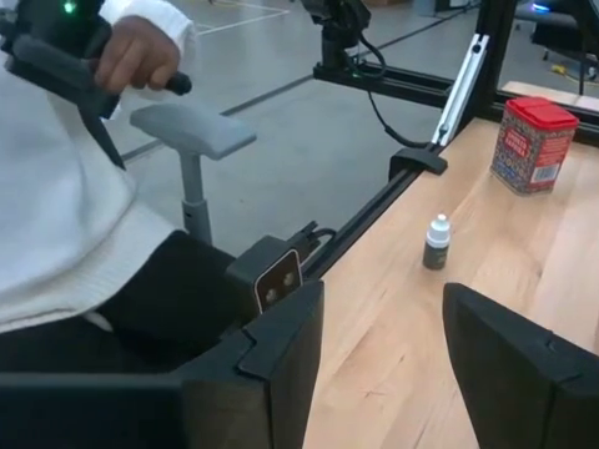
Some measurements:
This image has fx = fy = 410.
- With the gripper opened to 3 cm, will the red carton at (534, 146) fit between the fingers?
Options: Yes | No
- No
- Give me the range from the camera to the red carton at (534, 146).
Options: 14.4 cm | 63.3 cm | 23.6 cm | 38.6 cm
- 38.6 cm
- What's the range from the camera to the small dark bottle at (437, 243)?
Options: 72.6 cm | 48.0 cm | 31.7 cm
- 31.7 cm
